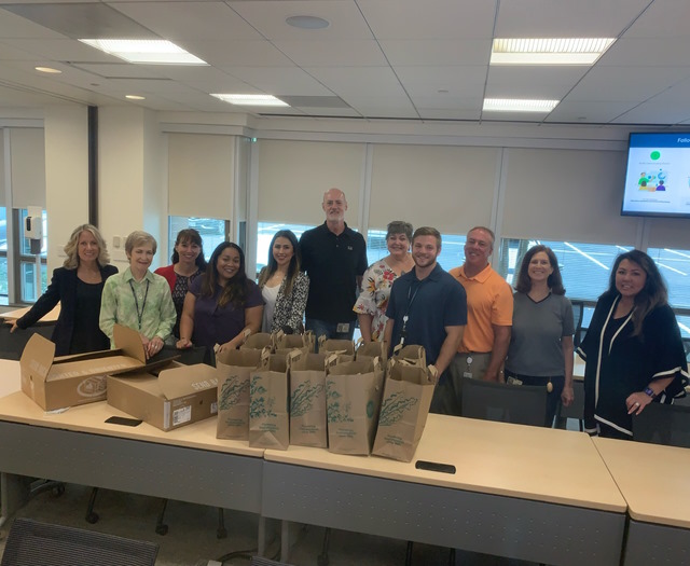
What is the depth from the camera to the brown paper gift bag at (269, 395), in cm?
201.0
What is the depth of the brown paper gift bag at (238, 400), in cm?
208.6
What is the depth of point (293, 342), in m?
2.398
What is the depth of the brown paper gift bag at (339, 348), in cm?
236.5
